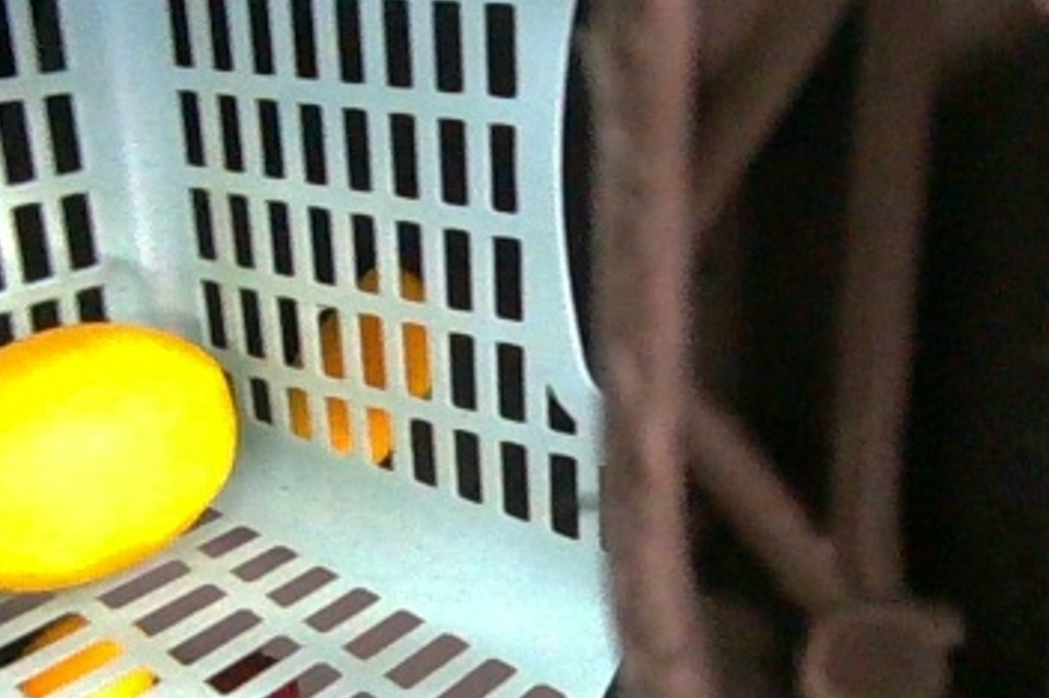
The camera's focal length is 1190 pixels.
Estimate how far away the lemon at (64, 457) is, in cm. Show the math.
Actual size ~ 6.3 cm
Opposite edges: (8, 344), (121, 571)
Apparent size = sqrt((121 - 8)**2 + (571 - 344)**2) = 254 px
Depth = focal length * actual size / apparent size = 1190 * 6.3 / 254 = 29.5 cm
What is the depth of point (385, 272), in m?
0.30
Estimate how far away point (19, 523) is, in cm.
28.1
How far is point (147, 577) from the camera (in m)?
0.31
